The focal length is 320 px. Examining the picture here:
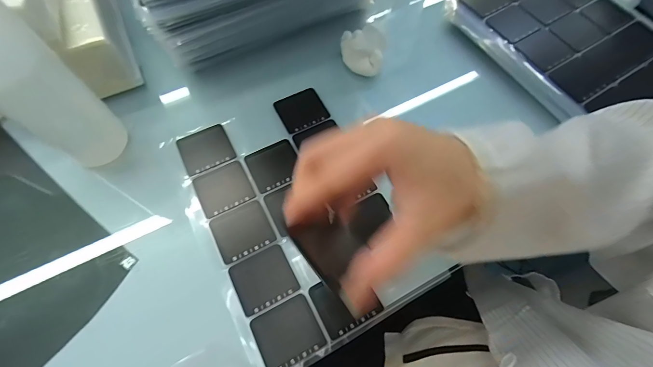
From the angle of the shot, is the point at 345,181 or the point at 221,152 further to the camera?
the point at 221,152

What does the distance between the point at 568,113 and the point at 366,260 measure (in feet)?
1.095

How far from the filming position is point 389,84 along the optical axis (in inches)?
22.71

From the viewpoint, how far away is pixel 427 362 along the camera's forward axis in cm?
33.8

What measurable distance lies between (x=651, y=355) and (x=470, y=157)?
0.652 ft

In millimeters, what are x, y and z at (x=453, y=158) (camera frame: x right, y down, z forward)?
(68, -14, 170)

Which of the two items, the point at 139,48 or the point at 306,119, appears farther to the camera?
the point at 139,48

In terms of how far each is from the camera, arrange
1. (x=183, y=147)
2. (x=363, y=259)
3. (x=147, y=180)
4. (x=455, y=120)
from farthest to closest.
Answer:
(x=455, y=120) → (x=147, y=180) → (x=183, y=147) → (x=363, y=259)

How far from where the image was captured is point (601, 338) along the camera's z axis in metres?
0.254

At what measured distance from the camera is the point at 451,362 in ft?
1.084

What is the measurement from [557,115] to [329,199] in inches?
13.28

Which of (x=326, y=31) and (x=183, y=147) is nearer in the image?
(x=183, y=147)

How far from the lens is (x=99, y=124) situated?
0.321 metres

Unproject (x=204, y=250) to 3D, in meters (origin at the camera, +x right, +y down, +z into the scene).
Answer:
(-0.121, 0.067, 0.316)

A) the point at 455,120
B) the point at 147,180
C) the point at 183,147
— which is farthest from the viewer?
the point at 455,120

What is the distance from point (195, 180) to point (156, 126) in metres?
0.172

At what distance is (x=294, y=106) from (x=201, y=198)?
0.149 metres

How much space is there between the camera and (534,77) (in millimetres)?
363

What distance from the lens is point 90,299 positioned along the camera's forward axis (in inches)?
11.87

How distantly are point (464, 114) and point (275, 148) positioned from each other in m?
0.306

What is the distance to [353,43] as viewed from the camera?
382mm

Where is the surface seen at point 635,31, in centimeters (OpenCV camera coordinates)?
(42.9, -21.2, 44.1)

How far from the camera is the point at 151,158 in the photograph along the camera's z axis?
0.455 meters
